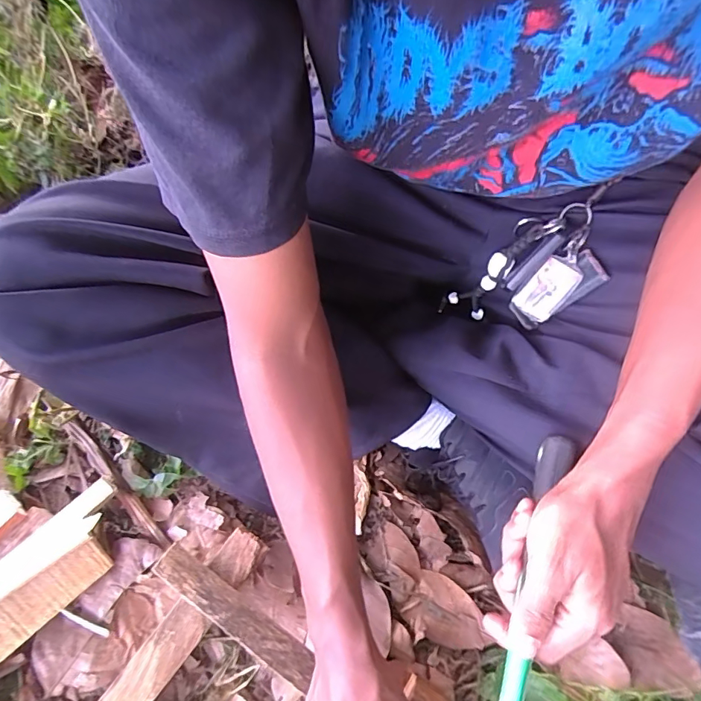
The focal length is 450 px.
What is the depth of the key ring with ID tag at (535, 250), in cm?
40.8
